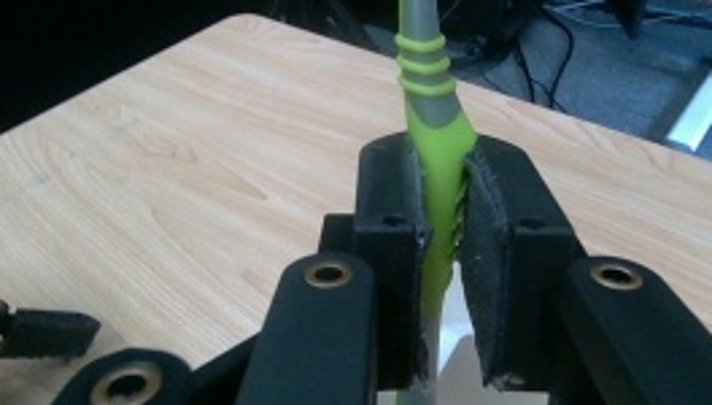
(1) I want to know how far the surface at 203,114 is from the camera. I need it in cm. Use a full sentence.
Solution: In camera coordinates, the surface at 203,114 has a depth of 48 cm.
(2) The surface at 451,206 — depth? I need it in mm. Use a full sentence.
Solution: Relative to the camera, the surface at 451,206 sits at a depth of 102 mm.
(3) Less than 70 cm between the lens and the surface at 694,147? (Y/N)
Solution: N
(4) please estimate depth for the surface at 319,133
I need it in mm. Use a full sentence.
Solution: Seen from the camera, the surface at 319,133 lies at a depth of 448 mm.
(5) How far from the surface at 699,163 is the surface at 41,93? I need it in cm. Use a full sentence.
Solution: Taking depth into account, the surface at 41,93 and the surface at 699,163 are 107 cm apart.
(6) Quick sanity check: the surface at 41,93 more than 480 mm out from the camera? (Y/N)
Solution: Y
